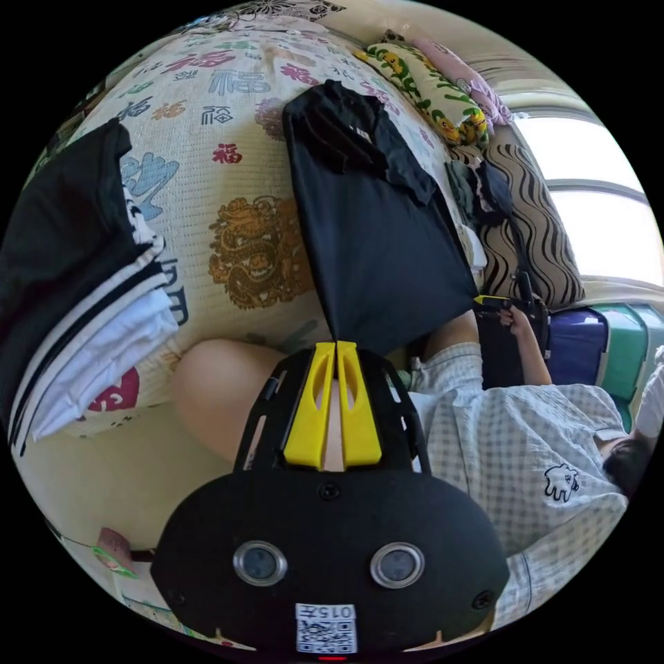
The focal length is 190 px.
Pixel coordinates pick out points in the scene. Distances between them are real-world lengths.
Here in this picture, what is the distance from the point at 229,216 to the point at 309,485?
356mm

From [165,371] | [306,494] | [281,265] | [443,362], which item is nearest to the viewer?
[306,494]

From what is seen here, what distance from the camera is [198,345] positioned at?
0.782ft

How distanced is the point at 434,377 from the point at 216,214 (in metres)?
0.664

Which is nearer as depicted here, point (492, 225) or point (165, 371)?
point (165, 371)

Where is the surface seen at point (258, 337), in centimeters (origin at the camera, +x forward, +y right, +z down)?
(31.1, -12.6, -0.2)

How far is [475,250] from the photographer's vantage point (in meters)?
0.681

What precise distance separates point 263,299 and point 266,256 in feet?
0.246

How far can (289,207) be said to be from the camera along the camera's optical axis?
31.6 centimetres

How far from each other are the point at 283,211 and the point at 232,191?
102 mm

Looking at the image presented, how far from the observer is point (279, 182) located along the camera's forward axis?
296 millimetres

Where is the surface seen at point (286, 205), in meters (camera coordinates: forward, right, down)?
(0.313, -0.090, -0.254)

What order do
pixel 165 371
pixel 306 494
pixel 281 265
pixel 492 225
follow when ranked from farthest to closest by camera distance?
pixel 492 225
pixel 281 265
pixel 165 371
pixel 306 494

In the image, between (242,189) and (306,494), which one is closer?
(306,494)

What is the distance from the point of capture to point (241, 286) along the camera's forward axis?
0.278 metres

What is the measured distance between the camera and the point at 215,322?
0.853ft

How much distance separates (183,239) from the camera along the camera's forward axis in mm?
216

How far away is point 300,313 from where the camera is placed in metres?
0.351

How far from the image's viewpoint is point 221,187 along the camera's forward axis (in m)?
0.234

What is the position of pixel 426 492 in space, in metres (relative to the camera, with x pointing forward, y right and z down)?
(0.043, 0.028, 0.046)

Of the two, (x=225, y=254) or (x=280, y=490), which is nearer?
(x=280, y=490)

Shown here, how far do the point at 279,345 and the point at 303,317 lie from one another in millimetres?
69

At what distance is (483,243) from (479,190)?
394 mm
